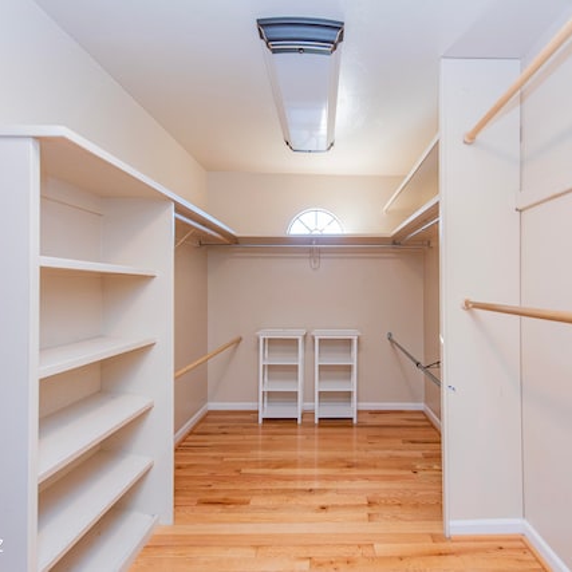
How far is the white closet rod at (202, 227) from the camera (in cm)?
218.4
